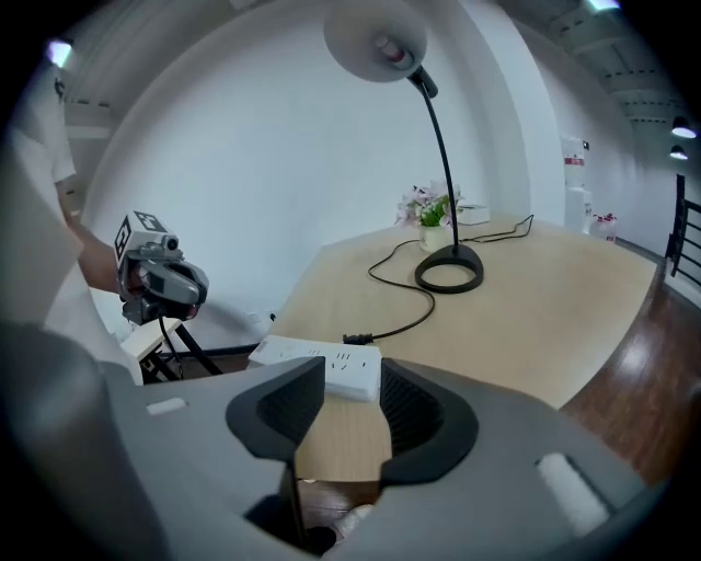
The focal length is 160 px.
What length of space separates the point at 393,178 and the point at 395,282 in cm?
74.9

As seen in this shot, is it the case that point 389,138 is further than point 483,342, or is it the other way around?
point 389,138

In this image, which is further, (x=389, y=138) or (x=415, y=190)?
(x=389, y=138)

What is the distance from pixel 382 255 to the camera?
1.780 ft

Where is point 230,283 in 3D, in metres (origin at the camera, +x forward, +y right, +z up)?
(1.101, -0.927, -0.034)

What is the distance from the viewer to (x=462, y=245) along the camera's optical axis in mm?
379

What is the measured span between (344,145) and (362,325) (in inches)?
37.23

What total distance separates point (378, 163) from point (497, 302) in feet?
2.945

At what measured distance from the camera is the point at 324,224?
94.6 cm

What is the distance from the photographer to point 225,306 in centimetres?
118.4

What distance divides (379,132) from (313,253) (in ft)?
2.656

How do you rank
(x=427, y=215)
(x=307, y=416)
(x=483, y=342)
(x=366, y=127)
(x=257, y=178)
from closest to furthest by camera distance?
(x=307, y=416), (x=483, y=342), (x=427, y=215), (x=366, y=127), (x=257, y=178)

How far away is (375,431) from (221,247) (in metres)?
1.328

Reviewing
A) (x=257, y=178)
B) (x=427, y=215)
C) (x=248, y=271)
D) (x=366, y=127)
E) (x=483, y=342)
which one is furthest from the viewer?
(x=248, y=271)

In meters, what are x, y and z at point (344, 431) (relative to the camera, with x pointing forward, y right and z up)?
(0.132, -0.007, -0.154)

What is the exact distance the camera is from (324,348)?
20.4 cm

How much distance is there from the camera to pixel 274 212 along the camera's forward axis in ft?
2.979

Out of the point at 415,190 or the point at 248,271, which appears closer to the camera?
the point at 415,190

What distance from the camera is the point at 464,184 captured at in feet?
2.664

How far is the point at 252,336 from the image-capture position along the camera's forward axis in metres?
1.322

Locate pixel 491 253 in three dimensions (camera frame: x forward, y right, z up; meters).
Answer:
(0.346, 0.355, 0.064)

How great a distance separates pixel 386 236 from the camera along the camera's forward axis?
2.513ft

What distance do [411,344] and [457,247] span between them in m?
0.309
